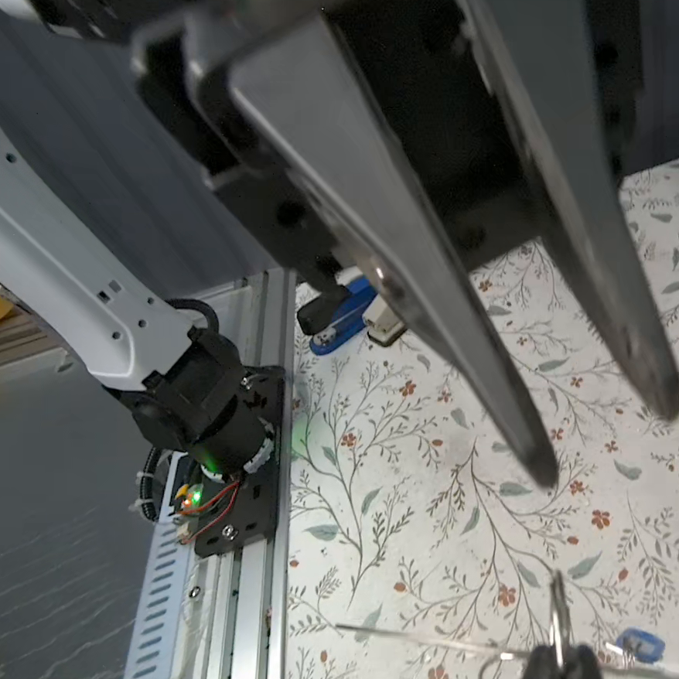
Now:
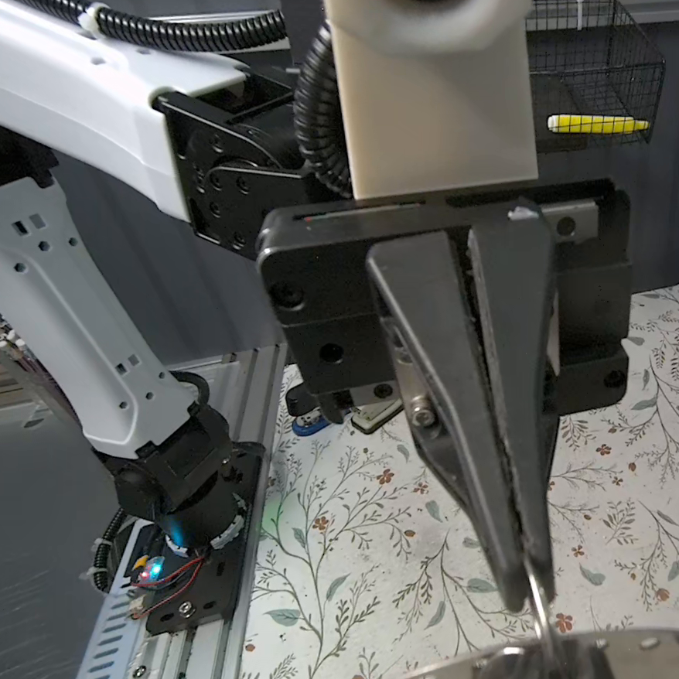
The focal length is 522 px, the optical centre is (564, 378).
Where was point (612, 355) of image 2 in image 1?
moved
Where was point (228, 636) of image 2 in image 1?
[273, 554]
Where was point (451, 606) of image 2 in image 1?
[485, 511]
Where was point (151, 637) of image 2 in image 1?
[202, 560]
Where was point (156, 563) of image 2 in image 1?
[196, 491]
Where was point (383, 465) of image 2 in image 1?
[404, 377]
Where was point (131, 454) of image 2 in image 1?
[138, 386]
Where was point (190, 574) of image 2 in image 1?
[229, 498]
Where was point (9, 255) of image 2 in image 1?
out of view
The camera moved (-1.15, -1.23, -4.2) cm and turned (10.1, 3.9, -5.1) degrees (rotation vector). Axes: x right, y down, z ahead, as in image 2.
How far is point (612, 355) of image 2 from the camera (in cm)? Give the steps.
Match in image 1: it moved, so can't triangulate
Estimated depth ~ 17.2 cm
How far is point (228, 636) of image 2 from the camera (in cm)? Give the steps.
Match in image 1: (273, 554)
Lens distortion: small, but non-square pixels can throw off triangulation
Estimated depth ~ 46.7 cm
